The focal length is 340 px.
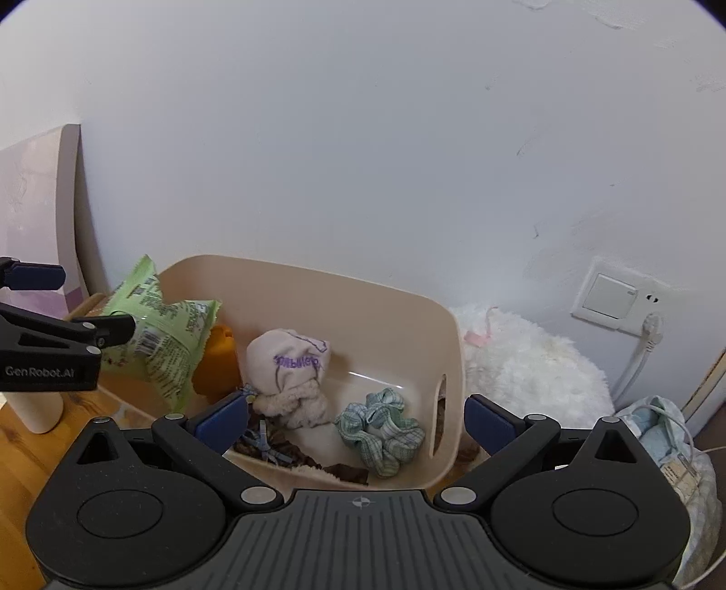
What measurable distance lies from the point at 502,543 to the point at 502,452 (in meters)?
0.032

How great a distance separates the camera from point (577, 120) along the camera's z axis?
255 mm

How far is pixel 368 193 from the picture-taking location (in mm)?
353

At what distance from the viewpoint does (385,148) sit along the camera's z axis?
0.322 meters

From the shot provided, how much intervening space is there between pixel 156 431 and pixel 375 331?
0.900 ft

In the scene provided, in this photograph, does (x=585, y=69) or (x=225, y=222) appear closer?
(x=585, y=69)

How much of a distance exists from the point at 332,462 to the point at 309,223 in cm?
26.4

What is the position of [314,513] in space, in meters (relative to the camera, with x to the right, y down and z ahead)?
(-0.009, 0.035, 0.052)

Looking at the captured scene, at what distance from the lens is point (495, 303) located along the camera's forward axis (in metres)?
0.399

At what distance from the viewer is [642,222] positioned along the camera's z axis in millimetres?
292

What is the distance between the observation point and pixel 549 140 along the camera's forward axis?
0.277 metres

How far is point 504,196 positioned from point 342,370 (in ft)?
0.862

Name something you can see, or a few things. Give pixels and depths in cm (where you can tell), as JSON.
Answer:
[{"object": "wall socket", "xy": [612, 295], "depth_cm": 35.0}, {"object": "blue ribbon", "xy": [265, 447], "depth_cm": 25.8}, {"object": "white plush toy", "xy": [522, 363], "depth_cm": 24.8}, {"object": "beige plastic bin", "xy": [317, 291], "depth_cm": 33.3}, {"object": "pale blue bag", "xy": [658, 436]}, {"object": "green plaid scrunchie", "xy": [381, 431], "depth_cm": 28.0}]

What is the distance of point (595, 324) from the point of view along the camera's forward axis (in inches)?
15.07

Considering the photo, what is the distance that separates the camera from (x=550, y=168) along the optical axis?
0.294m

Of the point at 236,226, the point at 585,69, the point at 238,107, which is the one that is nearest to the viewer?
the point at 585,69

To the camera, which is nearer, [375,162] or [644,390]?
[375,162]

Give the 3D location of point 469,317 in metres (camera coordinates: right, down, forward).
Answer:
(0.112, 0.000, 0.342)
